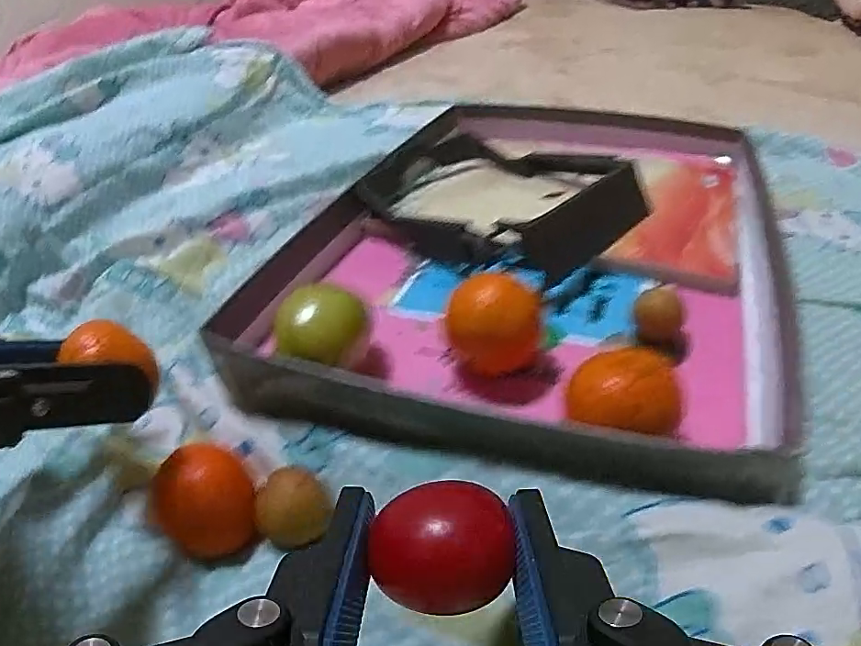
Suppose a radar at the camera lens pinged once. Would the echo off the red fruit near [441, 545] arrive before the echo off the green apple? yes
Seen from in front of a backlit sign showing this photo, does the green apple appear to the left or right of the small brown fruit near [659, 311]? left
